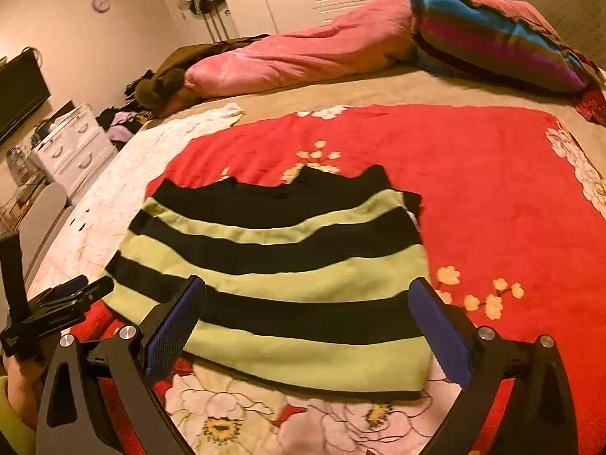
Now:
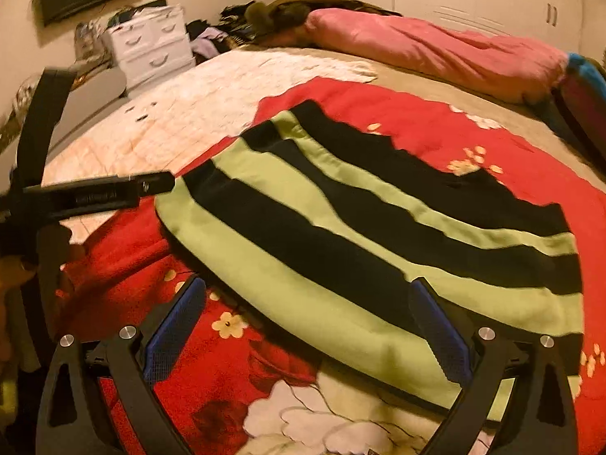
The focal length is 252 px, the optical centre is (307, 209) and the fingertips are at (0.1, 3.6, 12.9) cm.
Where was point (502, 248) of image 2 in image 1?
[309, 236]
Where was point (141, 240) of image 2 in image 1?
[96, 318]
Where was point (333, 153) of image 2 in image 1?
[183, 215]
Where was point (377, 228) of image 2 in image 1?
[211, 259]
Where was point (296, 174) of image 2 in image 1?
[156, 242]
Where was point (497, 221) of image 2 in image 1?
[308, 212]
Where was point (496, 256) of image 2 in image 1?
[303, 245]
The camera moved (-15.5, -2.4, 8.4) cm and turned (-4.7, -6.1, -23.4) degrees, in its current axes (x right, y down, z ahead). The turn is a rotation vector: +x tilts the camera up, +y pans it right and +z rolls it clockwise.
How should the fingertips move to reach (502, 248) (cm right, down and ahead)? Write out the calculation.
In image 1: (309, 236)
Lens distortion: too large to triangulate
Estimated depth ~ 17.6 cm
Right of the camera ~ 17.7 cm
Down from the camera ~ 3.5 cm
From the fingertips = (right, down, depth) - fingertips = (17.7, 3.5, 17.6) - (0.1, 3.6, 12.9) = (17.6, -0.1, 4.7) cm
Between the fingers? no
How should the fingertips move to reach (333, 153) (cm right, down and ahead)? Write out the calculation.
In image 1: (183, 215)
Lens distortion: too large to triangulate
Estimated depth ~ 26.4 cm
Right of the camera ~ 2.8 cm
Down from the camera ~ -6.0 cm
From the fingertips = (right, down, depth) - fingertips = (2.8, -6.0, 26.4) - (0.1, 3.6, 12.9) = (2.7, -9.6, 13.5) cm
Between the fingers? no
